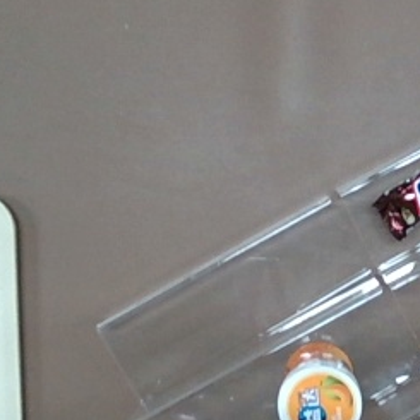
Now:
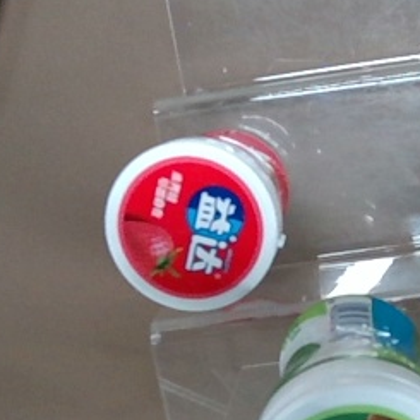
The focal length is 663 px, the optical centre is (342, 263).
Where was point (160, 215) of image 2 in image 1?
out of view
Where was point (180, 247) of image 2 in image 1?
out of view
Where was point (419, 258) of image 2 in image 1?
out of view
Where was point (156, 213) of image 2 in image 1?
out of view
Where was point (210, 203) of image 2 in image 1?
out of view
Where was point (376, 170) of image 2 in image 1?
[266, 398]
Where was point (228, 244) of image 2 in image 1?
out of view
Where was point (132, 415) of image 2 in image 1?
out of view
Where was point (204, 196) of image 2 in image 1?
out of view
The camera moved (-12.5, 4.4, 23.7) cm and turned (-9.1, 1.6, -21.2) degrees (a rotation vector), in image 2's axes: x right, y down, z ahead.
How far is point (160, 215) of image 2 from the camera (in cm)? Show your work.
Same point in image 1: out of view, so can't triangulate
Depth ≈ 20.5 cm
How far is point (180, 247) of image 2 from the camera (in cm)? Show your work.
Same point in image 1: out of view, so can't triangulate
Depth ≈ 20.8 cm
